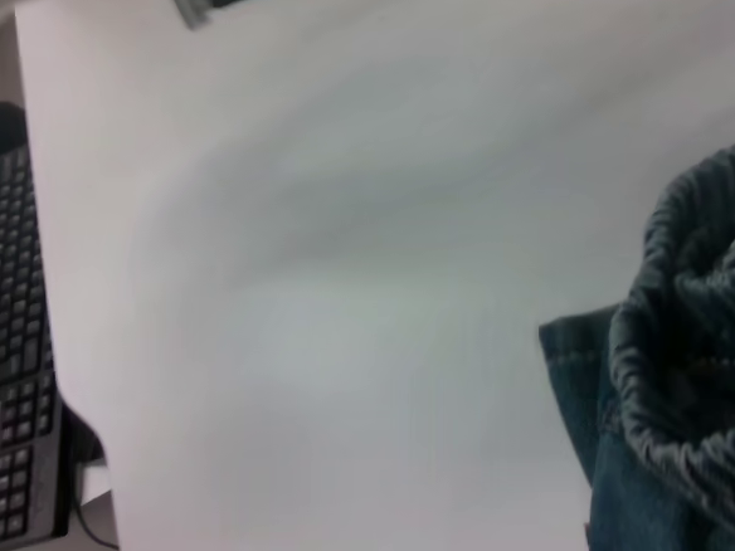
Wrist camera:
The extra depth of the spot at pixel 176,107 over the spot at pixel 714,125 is 0.154 m.
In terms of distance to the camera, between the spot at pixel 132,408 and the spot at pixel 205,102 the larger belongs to the spot at pixel 205,102.
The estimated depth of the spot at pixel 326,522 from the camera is 0.338 m.
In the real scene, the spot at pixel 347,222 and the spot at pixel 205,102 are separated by 0.150 m, point to point.
